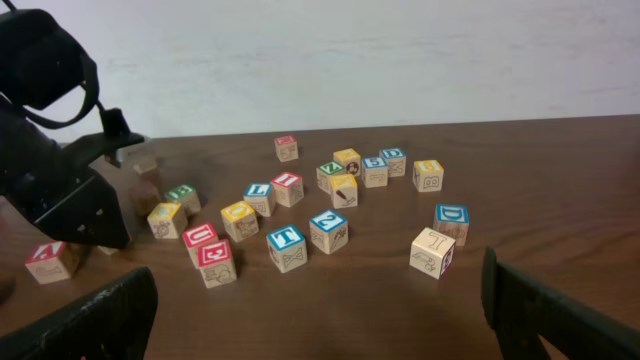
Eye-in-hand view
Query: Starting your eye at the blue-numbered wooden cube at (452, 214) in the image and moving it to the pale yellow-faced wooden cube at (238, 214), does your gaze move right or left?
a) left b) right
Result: a) left
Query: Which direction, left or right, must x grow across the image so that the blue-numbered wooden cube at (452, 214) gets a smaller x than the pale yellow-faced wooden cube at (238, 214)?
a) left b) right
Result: a) left
